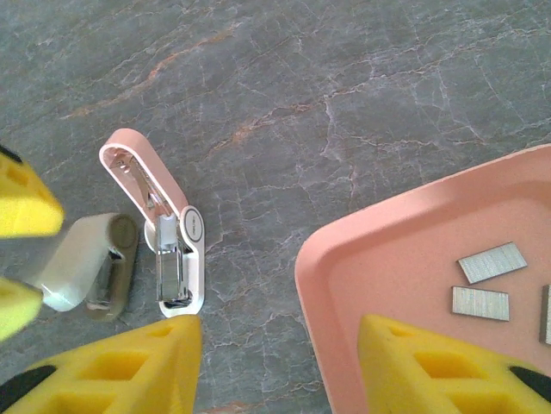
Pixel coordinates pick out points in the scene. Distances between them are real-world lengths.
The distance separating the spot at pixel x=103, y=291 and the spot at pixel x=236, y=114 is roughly 14.6 centimeters.
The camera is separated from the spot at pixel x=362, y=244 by 18.1 centimeters.
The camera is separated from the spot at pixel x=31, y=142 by 30.4 centimeters.
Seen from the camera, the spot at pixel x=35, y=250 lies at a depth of 25.8 centimeters.
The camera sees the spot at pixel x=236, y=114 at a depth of 24.3 centimeters.
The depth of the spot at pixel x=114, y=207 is 24.8 centimeters.
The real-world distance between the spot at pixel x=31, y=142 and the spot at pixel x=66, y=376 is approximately 31.8 centimeters.
